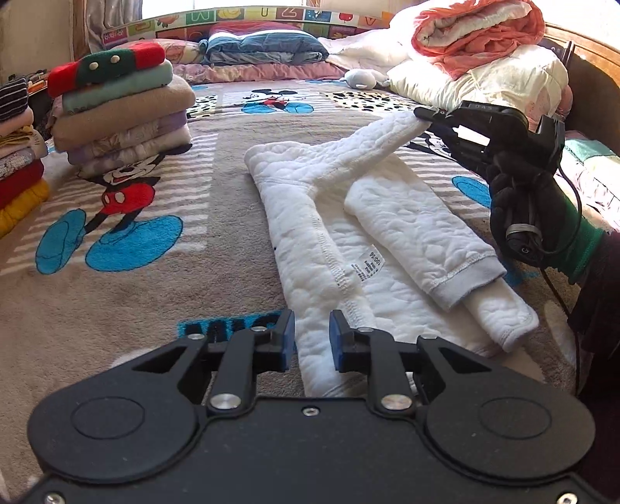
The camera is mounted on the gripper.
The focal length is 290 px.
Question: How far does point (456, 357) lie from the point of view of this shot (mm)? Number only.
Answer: 78

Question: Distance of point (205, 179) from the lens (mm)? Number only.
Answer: 350

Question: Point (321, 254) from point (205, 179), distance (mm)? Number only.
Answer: 228

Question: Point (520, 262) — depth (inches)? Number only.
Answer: 10.4

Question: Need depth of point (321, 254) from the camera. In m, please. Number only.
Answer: 0.202

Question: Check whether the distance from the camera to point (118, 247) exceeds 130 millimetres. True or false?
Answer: true

